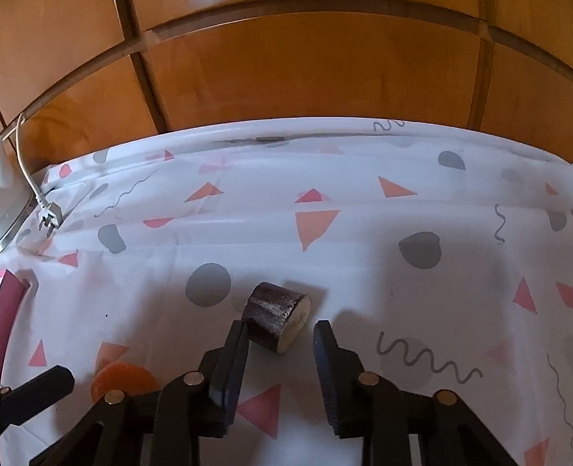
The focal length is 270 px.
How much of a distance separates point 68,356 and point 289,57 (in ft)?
1.082

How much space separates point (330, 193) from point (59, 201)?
14.74 inches

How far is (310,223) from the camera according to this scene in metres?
0.162

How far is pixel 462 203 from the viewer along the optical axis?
0.154 meters

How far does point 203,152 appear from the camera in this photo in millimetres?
272

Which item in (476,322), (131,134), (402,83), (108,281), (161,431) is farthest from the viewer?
(131,134)

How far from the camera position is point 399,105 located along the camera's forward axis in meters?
0.254

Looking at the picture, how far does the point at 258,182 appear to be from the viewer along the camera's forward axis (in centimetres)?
22.8

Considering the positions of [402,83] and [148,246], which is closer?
[148,246]

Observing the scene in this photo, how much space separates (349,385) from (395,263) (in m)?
0.102

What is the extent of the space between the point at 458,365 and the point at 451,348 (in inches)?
0.46

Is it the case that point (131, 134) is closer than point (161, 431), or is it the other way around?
point (161, 431)

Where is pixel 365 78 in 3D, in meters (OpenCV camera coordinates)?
(0.083, -0.165, 0.241)

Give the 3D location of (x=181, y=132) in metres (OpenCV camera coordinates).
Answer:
(-0.119, -0.118, 0.277)

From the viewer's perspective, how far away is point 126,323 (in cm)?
14.8

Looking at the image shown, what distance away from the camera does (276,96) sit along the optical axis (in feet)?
0.879

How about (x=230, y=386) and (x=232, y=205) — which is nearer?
(x=230, y=386)

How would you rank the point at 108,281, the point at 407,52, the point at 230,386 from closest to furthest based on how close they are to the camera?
the point at 230,386 < the point at 108,281 < the point at 407,52

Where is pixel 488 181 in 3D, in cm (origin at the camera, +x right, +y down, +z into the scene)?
(19.8, -5.5, 20.4)

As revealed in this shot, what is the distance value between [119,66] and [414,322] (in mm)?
394

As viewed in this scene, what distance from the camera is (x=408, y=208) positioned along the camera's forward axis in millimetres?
158

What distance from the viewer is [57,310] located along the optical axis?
0.154 meters

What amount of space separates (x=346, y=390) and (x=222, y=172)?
8.67 inches
